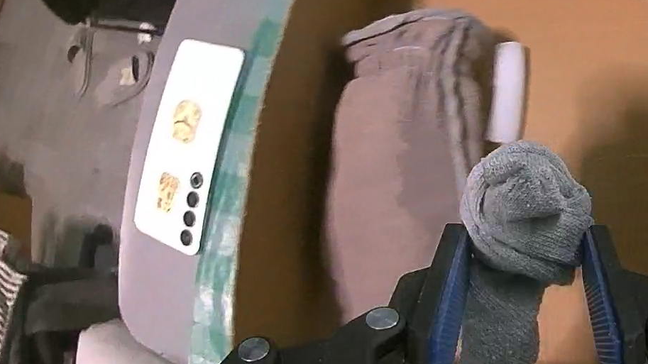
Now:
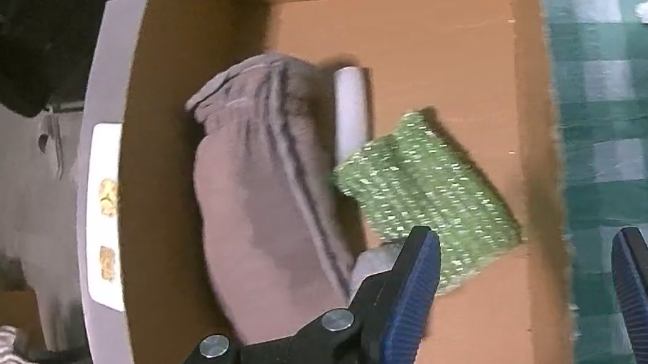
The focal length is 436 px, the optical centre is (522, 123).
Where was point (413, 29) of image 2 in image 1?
[572, 21]
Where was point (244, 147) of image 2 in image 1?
[411, 97]
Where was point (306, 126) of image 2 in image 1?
[475, 90]
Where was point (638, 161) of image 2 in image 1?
out of view
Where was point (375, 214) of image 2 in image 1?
hidden
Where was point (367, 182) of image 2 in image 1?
hidden
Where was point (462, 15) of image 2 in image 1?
[619, 19]
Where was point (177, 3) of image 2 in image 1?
out of view
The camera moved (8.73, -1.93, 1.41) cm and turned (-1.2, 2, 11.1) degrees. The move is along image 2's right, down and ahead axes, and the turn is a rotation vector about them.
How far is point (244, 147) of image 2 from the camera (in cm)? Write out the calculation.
In image 1: (411, 97)
Lens distortion: too large to triangulate
Depth ≈ 20.6 cm
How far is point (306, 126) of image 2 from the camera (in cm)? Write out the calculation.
In image 1: (475, 90)
Lens distortion: too large to triangulate
Depth ≈ 23.4 cm
